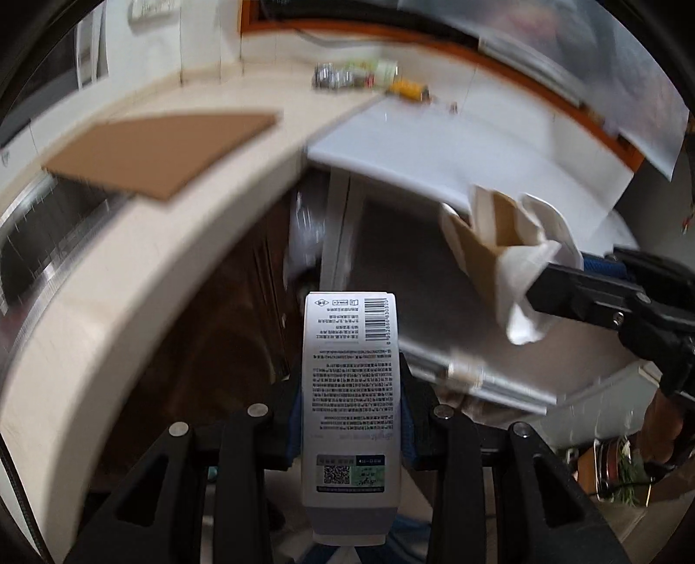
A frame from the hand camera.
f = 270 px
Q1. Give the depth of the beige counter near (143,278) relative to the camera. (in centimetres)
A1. 11.6 cm.

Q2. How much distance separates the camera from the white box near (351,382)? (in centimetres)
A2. 9.1 cm.

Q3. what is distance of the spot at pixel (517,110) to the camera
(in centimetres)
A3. 35.8 cm.

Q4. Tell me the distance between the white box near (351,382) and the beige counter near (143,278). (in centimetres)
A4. 12.2 cm.

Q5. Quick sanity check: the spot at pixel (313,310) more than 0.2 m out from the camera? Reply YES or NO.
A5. NO.

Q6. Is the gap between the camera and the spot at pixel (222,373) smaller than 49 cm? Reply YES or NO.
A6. YES.

